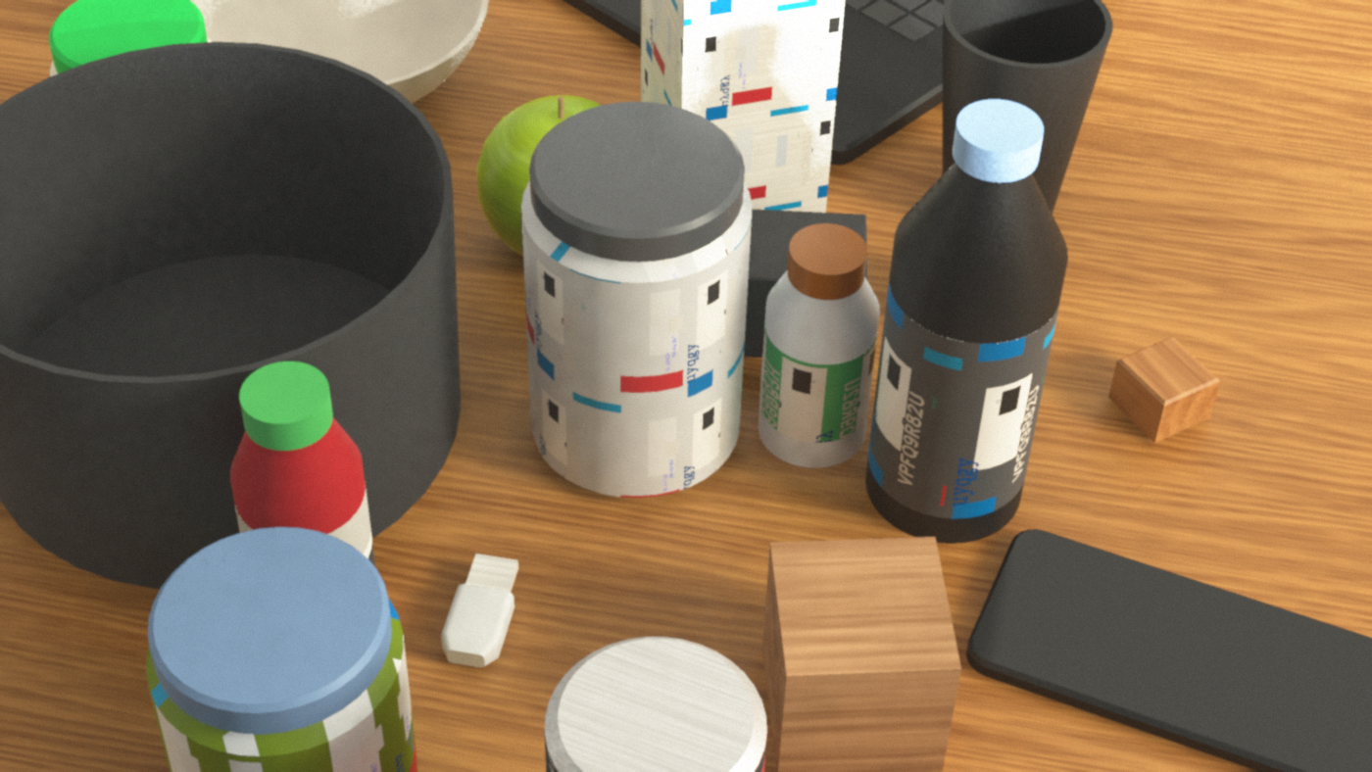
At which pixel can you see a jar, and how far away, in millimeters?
[279, 659], 670 millimeters

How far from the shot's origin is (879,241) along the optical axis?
3.179 ft

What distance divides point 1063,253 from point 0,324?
434 millimetres

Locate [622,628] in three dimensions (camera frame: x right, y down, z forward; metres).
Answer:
(-0.024, 0.092, 0.806)

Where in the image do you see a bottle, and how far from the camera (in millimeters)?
(818, 350), 821 millimeters

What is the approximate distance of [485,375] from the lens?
2.957ft

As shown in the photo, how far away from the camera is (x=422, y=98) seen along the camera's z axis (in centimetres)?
103.7

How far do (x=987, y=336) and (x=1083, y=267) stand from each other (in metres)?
0.21

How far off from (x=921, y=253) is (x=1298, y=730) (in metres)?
0.22

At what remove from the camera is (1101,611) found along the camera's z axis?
0.81 meters

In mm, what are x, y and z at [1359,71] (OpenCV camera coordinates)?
(340, -159, 1070)

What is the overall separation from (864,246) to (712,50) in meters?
0.11

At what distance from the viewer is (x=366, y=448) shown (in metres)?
0.80

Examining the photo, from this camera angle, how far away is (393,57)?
1.05 metres

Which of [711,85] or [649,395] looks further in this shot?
[711,85]

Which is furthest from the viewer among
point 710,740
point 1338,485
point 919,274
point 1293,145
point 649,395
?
point 1293,145

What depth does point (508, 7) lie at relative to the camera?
1094 mm

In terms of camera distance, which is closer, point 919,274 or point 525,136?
point 919,274

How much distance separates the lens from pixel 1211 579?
2.722 ft
